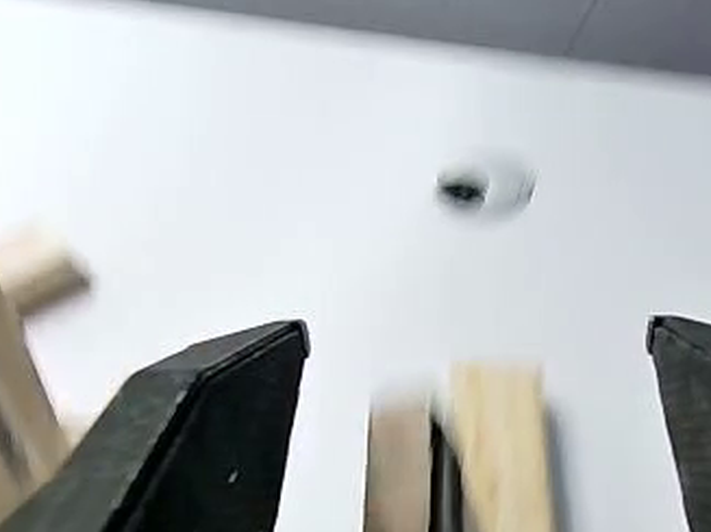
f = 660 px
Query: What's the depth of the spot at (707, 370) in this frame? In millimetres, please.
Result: 73 mm
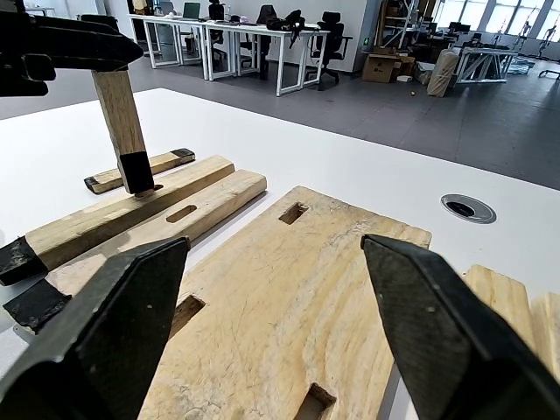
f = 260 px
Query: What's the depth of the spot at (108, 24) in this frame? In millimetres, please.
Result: 186 mm
